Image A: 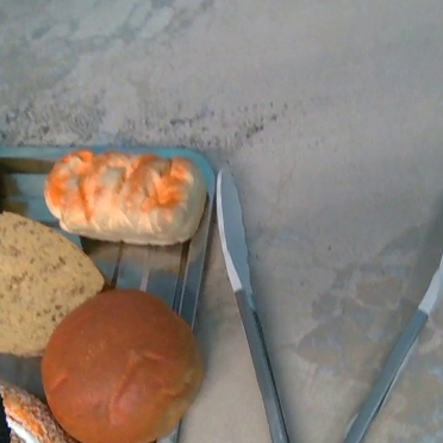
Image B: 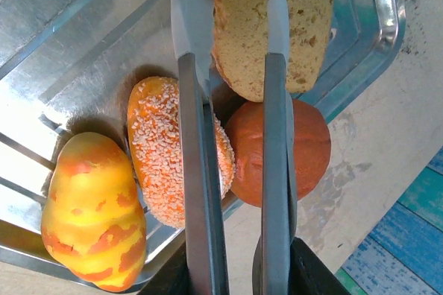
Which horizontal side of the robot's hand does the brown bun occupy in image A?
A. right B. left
B
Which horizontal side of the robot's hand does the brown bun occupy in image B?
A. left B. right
B
